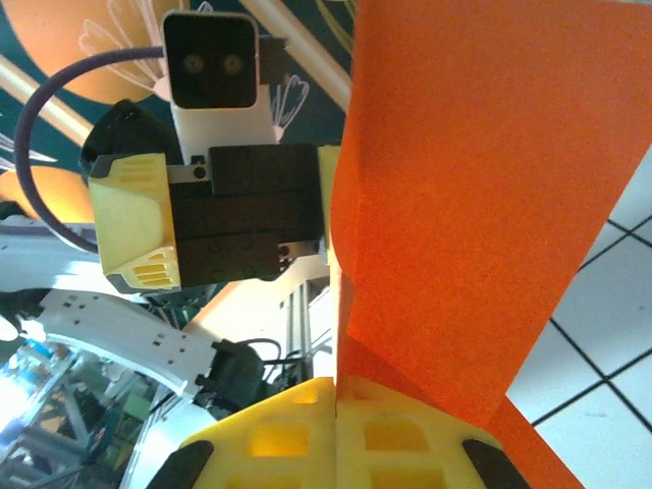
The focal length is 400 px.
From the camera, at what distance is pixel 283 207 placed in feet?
0.699

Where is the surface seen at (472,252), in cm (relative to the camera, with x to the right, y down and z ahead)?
(4.5, 0.1, 12.3)

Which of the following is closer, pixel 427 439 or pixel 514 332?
pixel 427 439

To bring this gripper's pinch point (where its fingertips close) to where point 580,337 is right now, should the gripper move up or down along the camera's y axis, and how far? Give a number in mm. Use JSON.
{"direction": "down", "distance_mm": 39}

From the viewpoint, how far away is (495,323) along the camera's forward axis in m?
0.132

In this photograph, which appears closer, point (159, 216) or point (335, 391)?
point (335, 391)

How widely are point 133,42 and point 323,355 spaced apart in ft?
1.691

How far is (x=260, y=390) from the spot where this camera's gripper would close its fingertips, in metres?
0.465

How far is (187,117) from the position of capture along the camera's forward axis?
7.87 inches

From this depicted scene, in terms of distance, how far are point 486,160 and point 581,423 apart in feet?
0.896

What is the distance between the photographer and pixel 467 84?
0.107m

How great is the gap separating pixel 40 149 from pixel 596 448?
802mm

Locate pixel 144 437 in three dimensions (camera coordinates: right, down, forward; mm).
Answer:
(-427, 444, 938)

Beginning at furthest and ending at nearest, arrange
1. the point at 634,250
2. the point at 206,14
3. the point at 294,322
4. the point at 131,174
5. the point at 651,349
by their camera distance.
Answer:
the point at 294,322 > the point at 634,250 > the point at 651,349 > the point at 206,14 > the point at 131,174

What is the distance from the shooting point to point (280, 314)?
80.9 cm

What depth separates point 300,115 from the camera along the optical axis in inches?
26.30

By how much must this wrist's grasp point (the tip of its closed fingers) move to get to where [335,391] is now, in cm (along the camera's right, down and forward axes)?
(0.0, -0.6, -1.4)

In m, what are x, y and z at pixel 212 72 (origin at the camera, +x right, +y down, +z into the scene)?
(-0.055, -0.085, 0.193)

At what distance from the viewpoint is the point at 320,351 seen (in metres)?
0.613

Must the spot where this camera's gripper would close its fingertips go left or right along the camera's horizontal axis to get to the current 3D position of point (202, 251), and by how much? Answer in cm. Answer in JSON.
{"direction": "left", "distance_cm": 6.3}

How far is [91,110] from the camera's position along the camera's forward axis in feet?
2.030

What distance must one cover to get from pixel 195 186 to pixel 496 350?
0.512 ft

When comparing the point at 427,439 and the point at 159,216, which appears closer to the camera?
the point at 427,439

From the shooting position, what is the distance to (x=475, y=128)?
0.111 meters

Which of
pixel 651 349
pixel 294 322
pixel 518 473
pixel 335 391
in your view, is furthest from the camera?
pixel 294 322

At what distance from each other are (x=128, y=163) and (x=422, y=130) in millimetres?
119

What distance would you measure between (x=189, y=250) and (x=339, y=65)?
537mm
